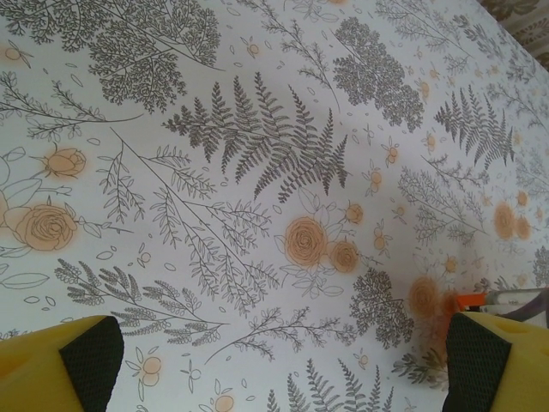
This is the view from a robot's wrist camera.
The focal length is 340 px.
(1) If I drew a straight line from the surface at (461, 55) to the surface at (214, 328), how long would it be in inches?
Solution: roughly 16 inches
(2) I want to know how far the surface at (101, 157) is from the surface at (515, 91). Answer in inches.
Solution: roughly 20 inches
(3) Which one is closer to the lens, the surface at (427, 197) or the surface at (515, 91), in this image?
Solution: the surface at (427, 197)
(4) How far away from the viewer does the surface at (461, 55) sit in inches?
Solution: roughly 16 inches
